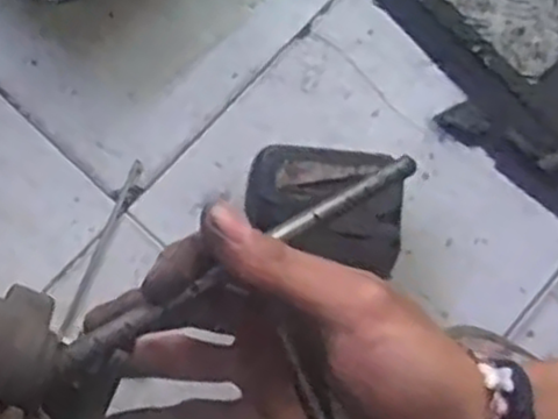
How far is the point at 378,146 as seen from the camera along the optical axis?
72.3cm

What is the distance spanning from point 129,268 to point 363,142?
0.744 ft

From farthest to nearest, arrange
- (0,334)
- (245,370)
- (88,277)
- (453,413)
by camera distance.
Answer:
(88,277) > (245,370) > (453,413) > (0,334)

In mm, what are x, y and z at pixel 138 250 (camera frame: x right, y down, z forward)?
(-116, 34, 682)

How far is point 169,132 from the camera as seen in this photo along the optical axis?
27.51 inches

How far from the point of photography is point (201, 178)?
27.47 inches

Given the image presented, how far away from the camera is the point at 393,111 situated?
28.50 inches

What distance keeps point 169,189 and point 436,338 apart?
411 millimetres

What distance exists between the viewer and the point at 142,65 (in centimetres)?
71.1

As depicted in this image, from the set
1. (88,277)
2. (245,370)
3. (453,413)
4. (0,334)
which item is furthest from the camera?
(88,277)

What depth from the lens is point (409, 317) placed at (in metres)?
0.31

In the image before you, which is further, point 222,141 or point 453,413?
point 222,141

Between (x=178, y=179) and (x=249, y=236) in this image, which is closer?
(x=249, y=236)

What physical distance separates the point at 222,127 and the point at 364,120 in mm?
123

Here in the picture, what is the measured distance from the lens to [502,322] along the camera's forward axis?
695mm

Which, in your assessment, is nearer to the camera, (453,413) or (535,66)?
(453,413)

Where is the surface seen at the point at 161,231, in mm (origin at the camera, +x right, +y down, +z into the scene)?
(-98, 18, 686)

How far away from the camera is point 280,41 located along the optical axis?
0.73m

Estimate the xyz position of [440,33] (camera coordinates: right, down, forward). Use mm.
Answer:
(140, -154, 733)

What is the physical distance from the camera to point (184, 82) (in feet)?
2.32

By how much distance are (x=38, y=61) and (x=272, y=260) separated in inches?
18.47

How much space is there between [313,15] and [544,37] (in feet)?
0.67
